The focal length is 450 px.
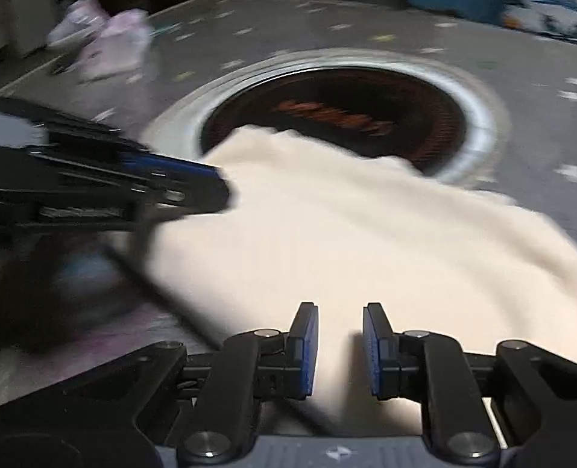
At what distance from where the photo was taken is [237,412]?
6.6cm

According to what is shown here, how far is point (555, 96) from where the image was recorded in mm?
366

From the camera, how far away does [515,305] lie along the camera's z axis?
0.185 metres

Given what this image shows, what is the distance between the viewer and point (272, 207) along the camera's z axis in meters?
0.251

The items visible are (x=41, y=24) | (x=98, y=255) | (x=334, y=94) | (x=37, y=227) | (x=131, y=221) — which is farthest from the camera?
(x=41, y=24)

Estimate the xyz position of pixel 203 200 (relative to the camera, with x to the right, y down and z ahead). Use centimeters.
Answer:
(-4.5, -1.8, 23.6)

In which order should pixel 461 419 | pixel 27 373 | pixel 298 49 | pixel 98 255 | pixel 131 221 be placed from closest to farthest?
1. pixel 461 419
2. pixel 131 221
3. pixel 27 373
4. pixel 98 255
5. pixel 298 49

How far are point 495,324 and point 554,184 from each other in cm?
15.0

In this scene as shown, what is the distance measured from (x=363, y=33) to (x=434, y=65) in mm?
142

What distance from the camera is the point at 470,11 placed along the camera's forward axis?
1.271 m

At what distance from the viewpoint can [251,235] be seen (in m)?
0.231

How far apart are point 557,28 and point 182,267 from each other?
1.714 m

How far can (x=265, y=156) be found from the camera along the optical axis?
293mm

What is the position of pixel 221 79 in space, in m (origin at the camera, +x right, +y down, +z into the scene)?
(-0.077, -0.169, 0.473)

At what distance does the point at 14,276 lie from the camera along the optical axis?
27.5 centimetres

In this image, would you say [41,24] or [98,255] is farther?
[41,24]

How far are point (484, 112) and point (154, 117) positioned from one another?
314mm

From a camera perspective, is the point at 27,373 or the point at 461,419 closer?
the point at 461,419

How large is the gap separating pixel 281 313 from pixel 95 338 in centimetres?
11.6

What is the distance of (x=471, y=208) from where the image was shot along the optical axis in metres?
0.228

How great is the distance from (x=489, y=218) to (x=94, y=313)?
0.227 metres

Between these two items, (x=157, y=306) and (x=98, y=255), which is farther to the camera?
(x=98, y=255)

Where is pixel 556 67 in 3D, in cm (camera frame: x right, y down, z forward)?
(30.1, -18.7, 41.6)
